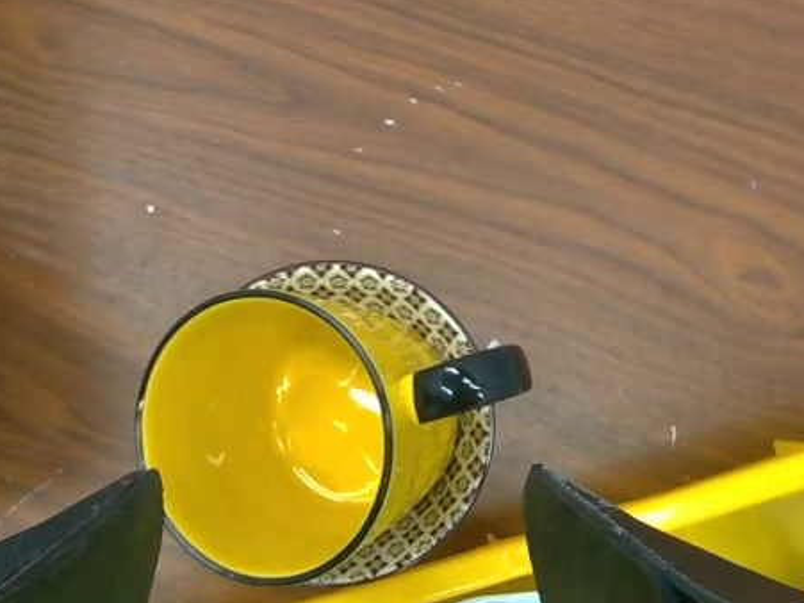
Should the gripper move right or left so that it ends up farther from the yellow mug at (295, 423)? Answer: Right.
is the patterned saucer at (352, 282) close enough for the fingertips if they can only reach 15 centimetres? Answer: Yes.
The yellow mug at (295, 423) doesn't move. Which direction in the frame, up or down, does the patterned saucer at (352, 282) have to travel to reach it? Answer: Down.
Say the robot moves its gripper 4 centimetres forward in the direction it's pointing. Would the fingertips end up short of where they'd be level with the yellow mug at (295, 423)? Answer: Yes.
